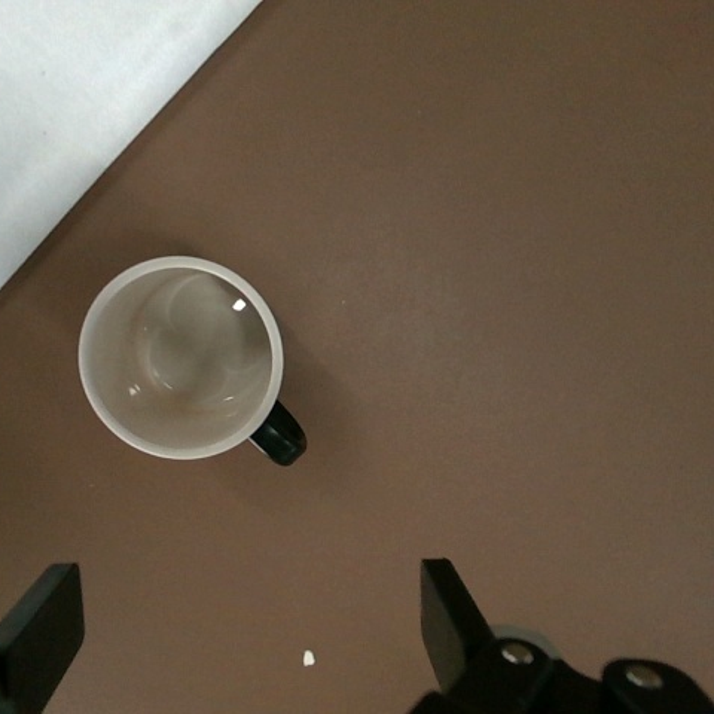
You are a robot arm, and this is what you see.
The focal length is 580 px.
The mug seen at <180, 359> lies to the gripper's left.
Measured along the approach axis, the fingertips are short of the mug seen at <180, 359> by 19 cm.
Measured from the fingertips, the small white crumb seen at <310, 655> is 25 cm away.
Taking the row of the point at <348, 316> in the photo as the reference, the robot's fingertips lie below it.
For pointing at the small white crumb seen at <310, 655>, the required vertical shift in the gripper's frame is down.
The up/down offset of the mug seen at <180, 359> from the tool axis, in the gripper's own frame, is 4 cm up.
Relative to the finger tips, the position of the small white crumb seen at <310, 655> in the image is lower.
